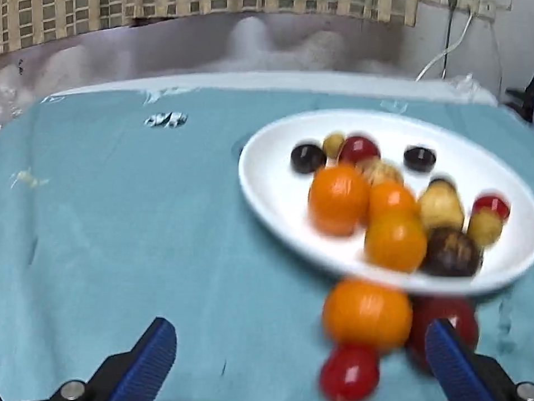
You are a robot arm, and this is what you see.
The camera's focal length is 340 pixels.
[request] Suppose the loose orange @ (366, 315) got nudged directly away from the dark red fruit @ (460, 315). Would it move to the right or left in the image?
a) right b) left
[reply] b
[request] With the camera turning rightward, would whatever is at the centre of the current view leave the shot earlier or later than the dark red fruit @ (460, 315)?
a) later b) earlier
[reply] b
